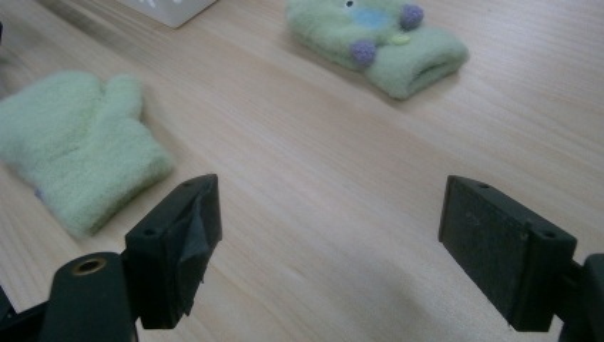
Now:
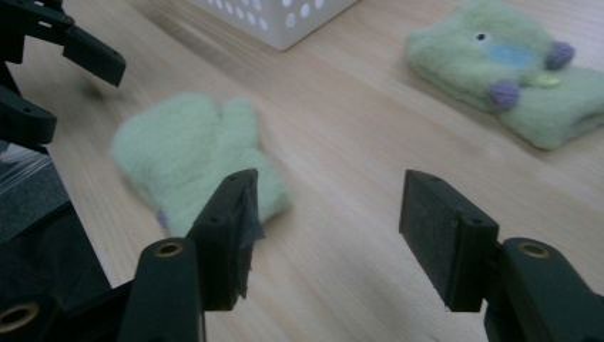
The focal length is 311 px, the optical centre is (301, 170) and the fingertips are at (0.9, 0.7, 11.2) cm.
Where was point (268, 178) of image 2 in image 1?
[143, 144]
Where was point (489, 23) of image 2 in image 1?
out of view
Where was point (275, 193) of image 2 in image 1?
[150, 156]
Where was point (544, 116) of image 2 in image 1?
[394, 69]
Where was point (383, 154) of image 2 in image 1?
[262, 116]
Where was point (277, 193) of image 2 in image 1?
[152, 156]
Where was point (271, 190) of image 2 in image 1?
[146, 154]
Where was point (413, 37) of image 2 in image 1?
[289, 6]
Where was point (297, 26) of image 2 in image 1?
[185, 2]
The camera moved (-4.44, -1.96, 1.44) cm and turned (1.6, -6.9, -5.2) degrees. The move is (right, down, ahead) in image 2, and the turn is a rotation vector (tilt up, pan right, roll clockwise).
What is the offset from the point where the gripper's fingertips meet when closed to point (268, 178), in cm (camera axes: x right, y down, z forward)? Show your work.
Same point in image 1: (143, 144)
Lens distortion: small
Corrected for the turn = (143, 144) rotated by (-1.6, 6.9, 5.2) degrees = (190, 142)
Shift in x = 190 − 268 = -78 px
Pixels from centre = 190 − 301 = -111 px
Depth = (focal length × move right − pixels from centre × move ahead) / shift = (311 × (-4.44) − (-111) × 1.44) / (-78) = (-1380.84 − (-159.84)) / (-78) = -1221 / (-78) = 15.7 cm
Right of the camera = (x − centre x) × depth / focal length = (268 − 301) × 15.7 / 311 = -1.7 cm
Down from the camera = (y − centre y) × depth / focal length = (178 − 170) × 15.7 / 311 = 0.4 cm
From the fingertips = (right, down, depth) − fingertips = (-1.7, 0.4, 15.7) − (0.9, 0.7, 11.2) = (-2.6, -0.3, 4.5) cm
Between the fingers? no
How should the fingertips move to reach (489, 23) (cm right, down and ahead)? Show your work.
Same point in image 1: out of view, so can't triangulate
Estimated depth ≈ 19.0 cm
Right of the camera ≈ 11.6 cm
Down from the camera ≈ -9.1 cm
From the fingertips = (right, down, depth) − fingertips = (11.6, -9.1, 19.0) − (0.9, 0.7, 11.2) = (10.7, -9.8, 7.8) cm
Between the fingers? no
